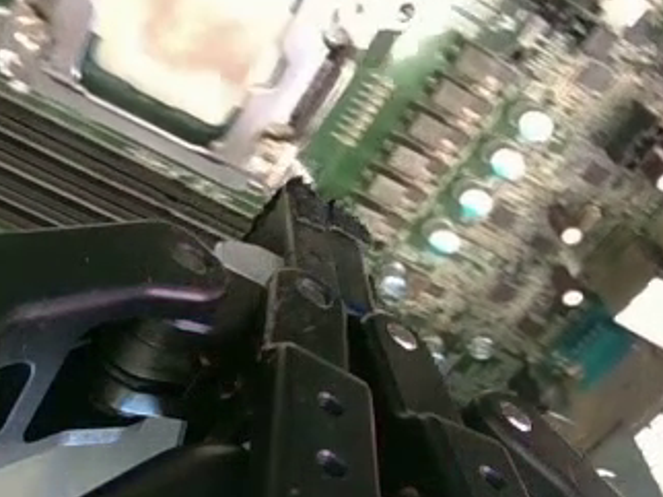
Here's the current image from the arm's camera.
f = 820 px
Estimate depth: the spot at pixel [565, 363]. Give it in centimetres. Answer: 27cm
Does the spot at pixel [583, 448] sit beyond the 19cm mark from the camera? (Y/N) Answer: Y
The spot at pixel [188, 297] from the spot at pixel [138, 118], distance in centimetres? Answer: 13cm
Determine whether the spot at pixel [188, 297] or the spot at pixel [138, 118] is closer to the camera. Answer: The spot at pixel [188, 297]
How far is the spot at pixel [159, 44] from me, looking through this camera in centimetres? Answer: 20cm
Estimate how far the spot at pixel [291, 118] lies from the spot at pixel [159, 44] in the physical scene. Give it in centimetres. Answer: 4cm
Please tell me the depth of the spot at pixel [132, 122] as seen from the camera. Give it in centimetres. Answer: 22cm
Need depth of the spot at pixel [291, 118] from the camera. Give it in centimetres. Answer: 22cm
